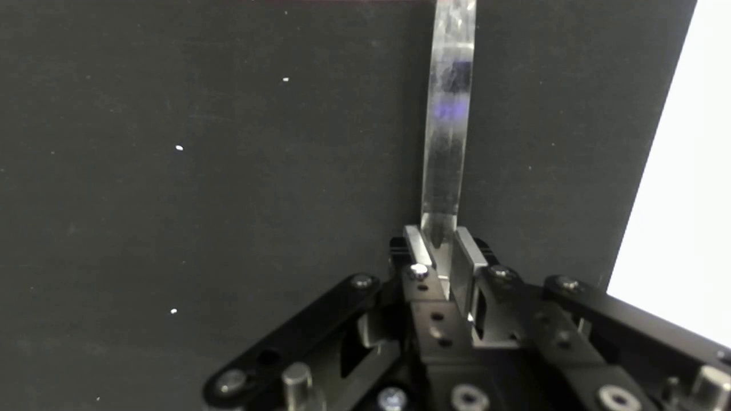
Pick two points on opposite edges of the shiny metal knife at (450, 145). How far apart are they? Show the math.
Actual span ≈ 1.5 cm
Edge pixels: (425, 144), (465, 147)
Span in the image = √((465 - 425)² + (147 - 144)²) = 40 px
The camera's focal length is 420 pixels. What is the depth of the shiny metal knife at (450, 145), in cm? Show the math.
Depth = focal length × actual span / span in the image = 420 × 1.5 / 40 = 15.8 cm
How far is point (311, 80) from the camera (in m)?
0.173
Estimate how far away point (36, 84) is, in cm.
17.9
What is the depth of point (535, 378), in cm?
9.2
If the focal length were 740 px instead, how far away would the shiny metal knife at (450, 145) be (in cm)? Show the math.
Depth = focal length × actual span / span in the image = 740 × 1.5 / 40 = 27.8 cm
